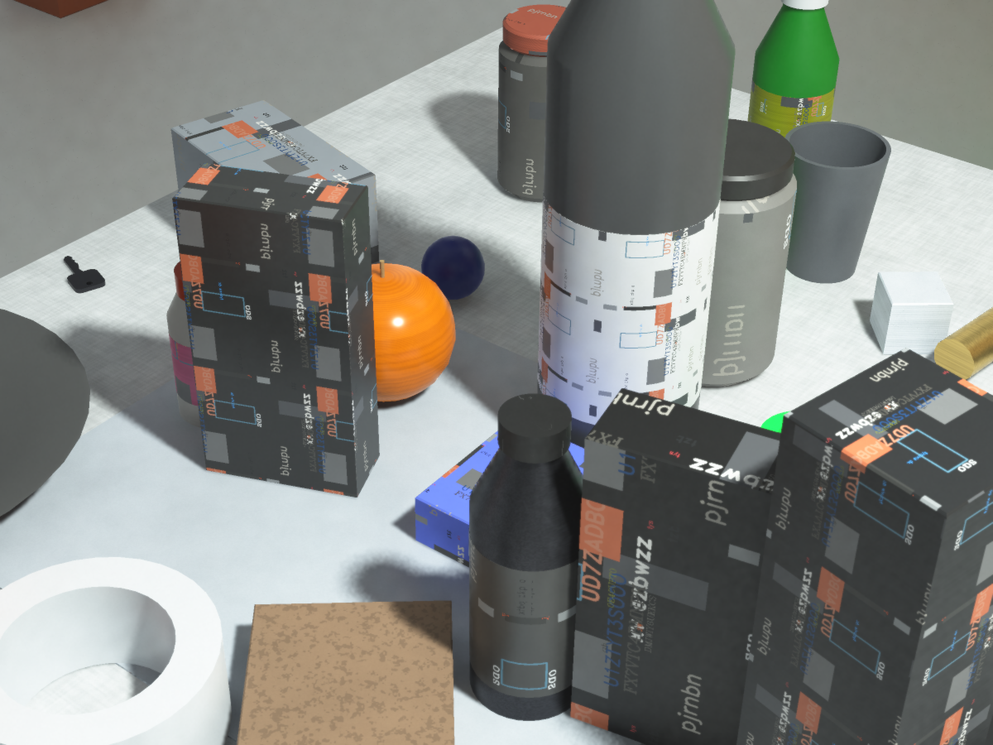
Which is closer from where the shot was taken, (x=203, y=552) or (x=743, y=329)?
(x=203, y=552)

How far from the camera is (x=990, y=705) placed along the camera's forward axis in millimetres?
602

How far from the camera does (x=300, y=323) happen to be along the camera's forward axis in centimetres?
77.0

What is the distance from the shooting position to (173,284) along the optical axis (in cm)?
100.0

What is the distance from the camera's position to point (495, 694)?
2.290 feet

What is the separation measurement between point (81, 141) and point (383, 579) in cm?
201.0

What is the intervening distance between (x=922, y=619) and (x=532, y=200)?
61.4 cm

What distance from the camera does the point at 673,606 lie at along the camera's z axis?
2.093 ft

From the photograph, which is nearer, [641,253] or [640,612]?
[640,612]

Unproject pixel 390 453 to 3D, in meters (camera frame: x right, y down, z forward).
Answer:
(-0.058, 0.044, 0.858)

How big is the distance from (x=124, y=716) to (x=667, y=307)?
32.1 cm

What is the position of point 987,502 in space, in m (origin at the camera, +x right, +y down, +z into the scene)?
(0.160, 0.042, 0.511)

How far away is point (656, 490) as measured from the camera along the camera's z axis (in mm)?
610

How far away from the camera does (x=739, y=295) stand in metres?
0.872

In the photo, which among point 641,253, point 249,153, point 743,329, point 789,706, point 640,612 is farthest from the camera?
point 249,153

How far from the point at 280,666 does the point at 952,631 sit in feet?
0.983

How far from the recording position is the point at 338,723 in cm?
67.0

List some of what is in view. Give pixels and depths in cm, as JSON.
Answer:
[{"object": "cube", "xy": [910, 311], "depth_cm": 92.4}, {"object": "key", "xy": [83, 277], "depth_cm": 100.0}]
